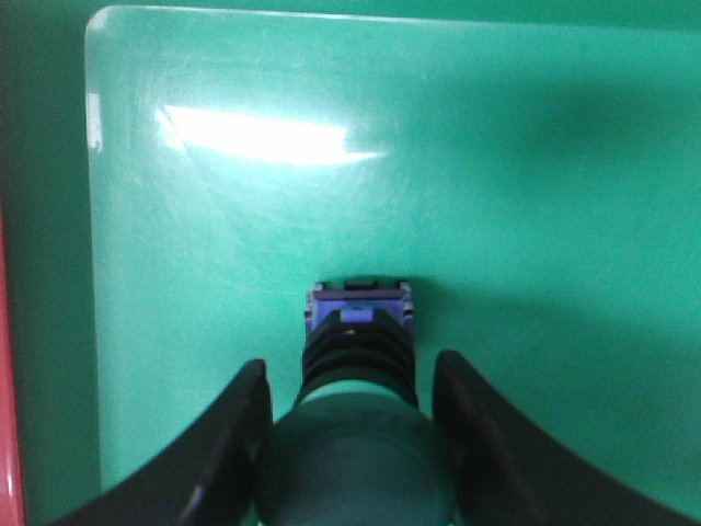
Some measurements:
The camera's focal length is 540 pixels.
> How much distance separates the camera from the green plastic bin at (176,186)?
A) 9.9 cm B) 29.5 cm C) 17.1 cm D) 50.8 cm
C) 17.1 cm
